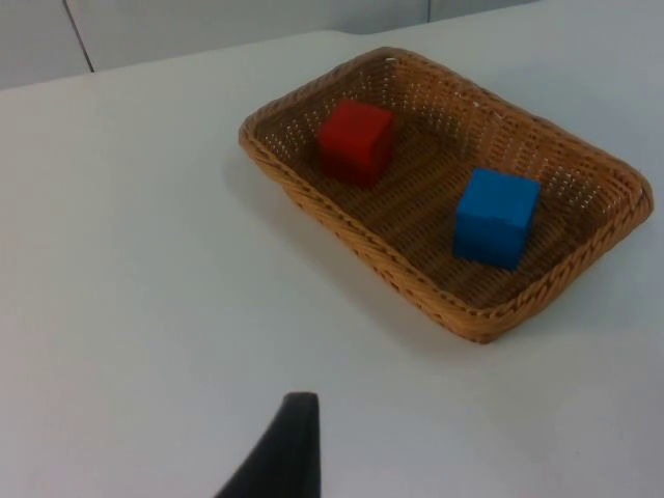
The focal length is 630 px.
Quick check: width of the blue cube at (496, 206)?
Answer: about 51 mm
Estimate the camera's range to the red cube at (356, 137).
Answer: about 525 mm
